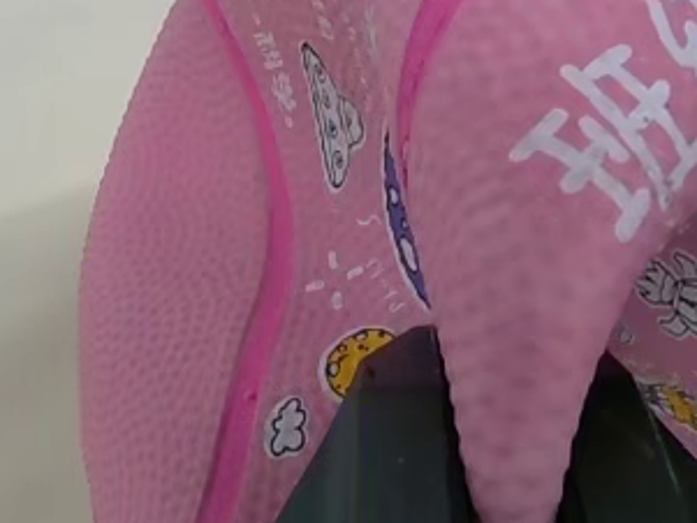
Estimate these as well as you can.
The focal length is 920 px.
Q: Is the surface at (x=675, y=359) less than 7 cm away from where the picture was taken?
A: no
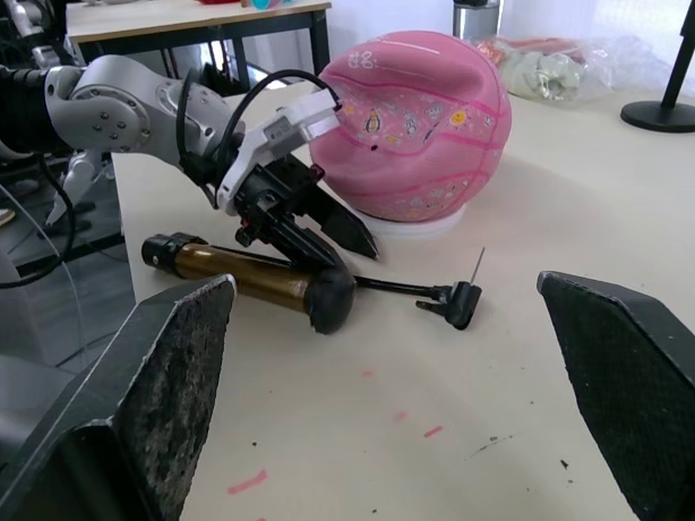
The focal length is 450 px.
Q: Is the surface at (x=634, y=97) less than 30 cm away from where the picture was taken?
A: no
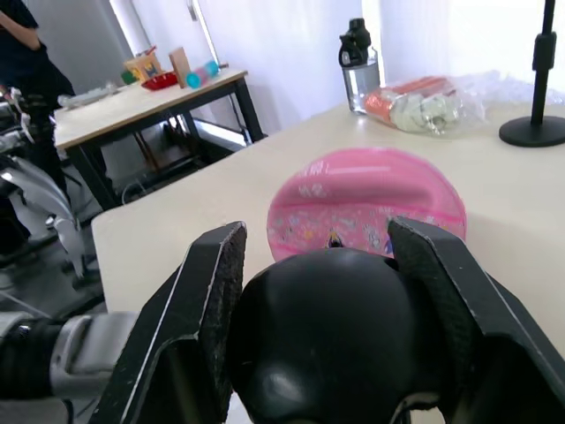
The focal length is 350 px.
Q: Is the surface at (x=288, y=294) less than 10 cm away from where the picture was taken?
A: yes
